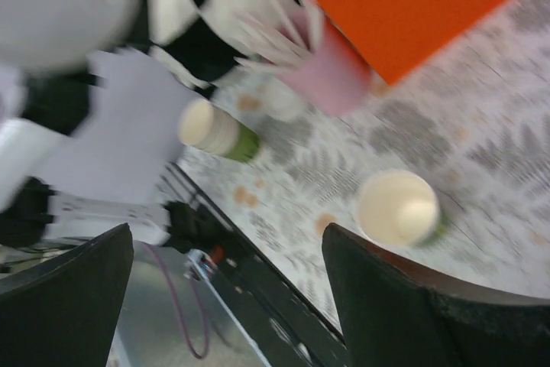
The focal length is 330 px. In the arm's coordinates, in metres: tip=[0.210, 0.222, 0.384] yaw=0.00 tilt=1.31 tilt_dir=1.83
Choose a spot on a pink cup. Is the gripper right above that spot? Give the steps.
Pink cup: pixel (330, 79)
Spot straight below the gripper: (446, 272)
Offset right in the picture ≈ -0.082 m
Offset up in the picture ≈ 0.284 m
Picture right, in the arm's axes = (cos(yaw), sin(yaw)) = (cos(0.00), sin(0.00)) = (1.000, 0.000)
Picture up, in the arm's axes = (-sin(yaw), cos(yaw)) = (0.000, 1.000)
Move = offset right × picture right + offset up × picture up = -0.082 × (1.000, 0.000) + 0.284 × (0.000, 1.000) = (-0.082, 0.284) m
New position = tip + move = (0.210, 0.222) + (-0.082, 0.284) = (0.128, 0.506) m
Distance to move = √((-0.082)² + 0.284²) = 0.296 m
Lined up (within 0.02 m)? 0.296 ≥ 0.02, so no
